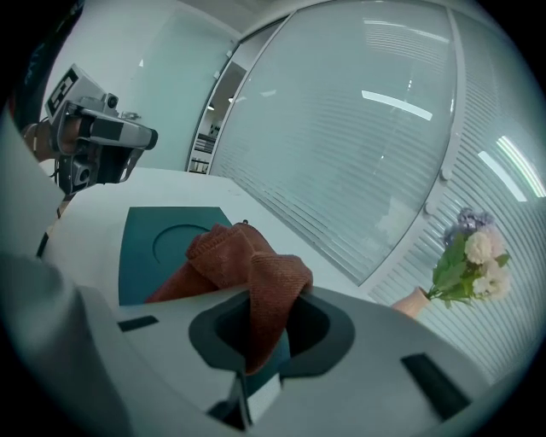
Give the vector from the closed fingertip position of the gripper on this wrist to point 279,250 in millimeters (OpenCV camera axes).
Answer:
(19, 32, 214)

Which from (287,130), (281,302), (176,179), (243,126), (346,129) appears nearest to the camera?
(281,302)

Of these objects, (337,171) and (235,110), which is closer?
(337,171)

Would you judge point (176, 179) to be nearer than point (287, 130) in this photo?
Yes

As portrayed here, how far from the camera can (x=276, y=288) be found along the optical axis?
7.0cm

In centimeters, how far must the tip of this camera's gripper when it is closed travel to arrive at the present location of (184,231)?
12.1

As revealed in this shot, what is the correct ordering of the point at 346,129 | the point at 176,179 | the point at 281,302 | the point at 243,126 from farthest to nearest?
1. the point at 243,126
2. the point at 176,179
3. the point at 346,129
4. the point at 281,302

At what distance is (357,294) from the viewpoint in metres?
0.283

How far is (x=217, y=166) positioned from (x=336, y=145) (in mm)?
770

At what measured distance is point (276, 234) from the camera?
38.9 cm

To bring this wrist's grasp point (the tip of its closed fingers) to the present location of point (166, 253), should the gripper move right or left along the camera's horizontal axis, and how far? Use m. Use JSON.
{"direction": "left", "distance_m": 0.106}

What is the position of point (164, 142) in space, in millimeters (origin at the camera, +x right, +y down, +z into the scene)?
(-1308, -880, 1122)

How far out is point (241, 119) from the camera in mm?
653

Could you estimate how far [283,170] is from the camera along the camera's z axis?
48.5 cm

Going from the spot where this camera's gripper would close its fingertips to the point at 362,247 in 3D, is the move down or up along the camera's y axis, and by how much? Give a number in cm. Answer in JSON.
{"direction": "down", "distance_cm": 3.2}

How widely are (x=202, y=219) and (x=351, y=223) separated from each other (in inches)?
14.48

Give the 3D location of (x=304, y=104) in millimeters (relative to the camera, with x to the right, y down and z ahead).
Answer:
(119, -441, 403)

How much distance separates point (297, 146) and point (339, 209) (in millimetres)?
277

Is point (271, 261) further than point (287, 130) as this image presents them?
No

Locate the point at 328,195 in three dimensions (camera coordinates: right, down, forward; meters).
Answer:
(0.169, -0.069, 0.380)

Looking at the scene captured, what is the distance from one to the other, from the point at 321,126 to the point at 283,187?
258mm

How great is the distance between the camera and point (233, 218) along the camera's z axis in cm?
35.9

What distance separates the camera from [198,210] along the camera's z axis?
197 mm

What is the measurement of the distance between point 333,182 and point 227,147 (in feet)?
2.326

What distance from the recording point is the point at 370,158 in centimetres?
29.2

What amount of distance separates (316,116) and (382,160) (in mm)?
272

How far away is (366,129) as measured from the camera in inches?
11.28
